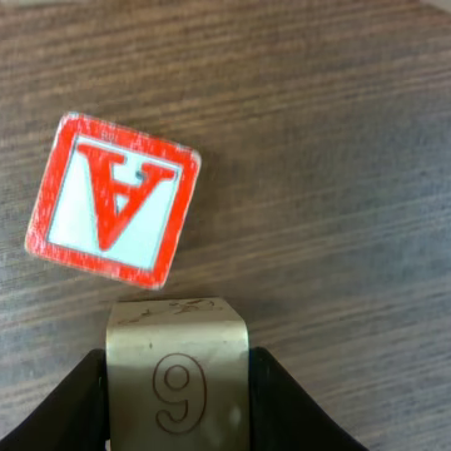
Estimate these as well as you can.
Operator: Looking at this photo, what's the depth of the red-faced cube?
Robot: Approx. 82 millimetres.
Operator: How wide is the red-faced cube, so I know how far to open the claw?
Robot: Approx. 29 millimetres.
